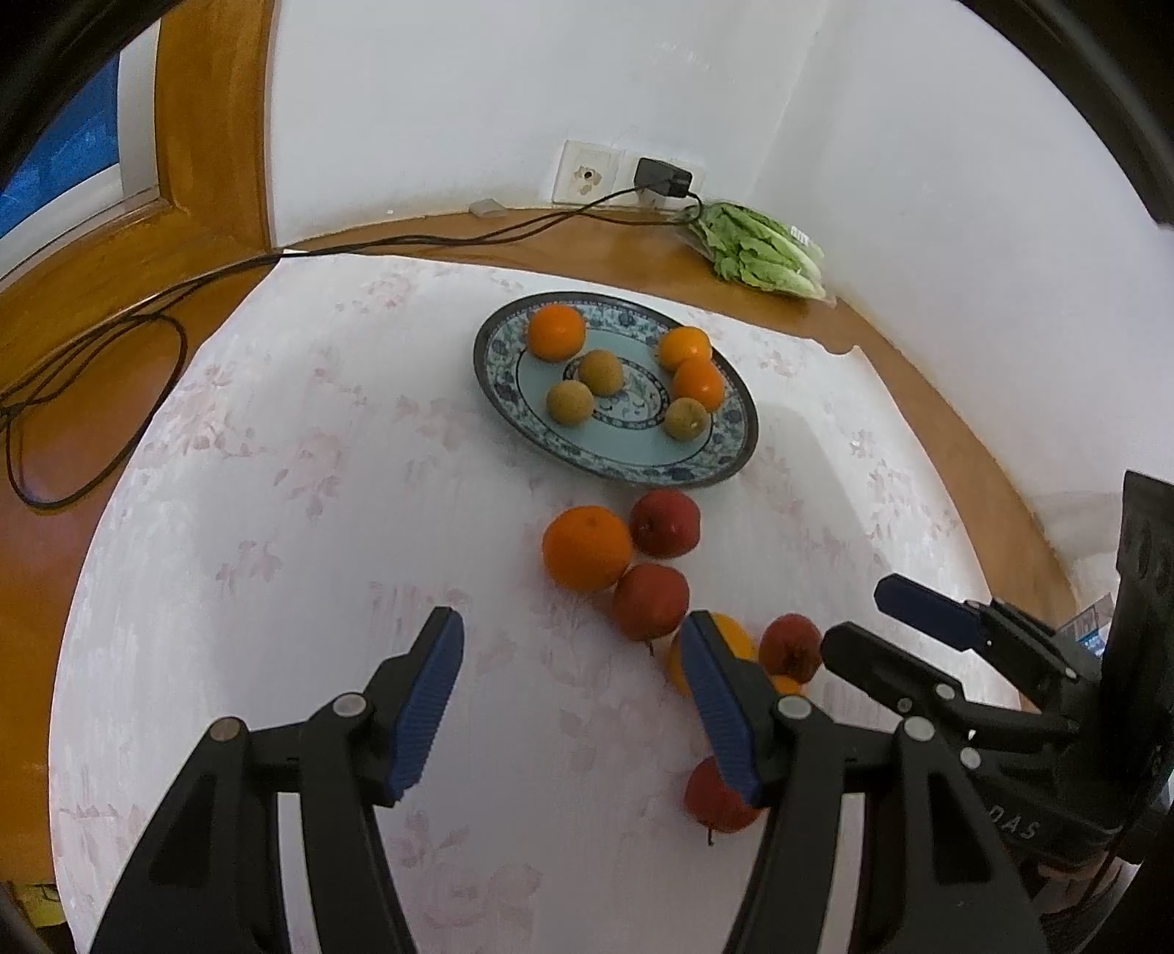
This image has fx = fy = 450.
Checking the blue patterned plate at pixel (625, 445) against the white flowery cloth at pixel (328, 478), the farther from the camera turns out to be the blue patterned plate.
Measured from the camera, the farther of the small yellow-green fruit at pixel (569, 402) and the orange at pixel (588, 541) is the small yellow-green fruit.
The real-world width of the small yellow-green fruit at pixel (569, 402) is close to 1 inch.
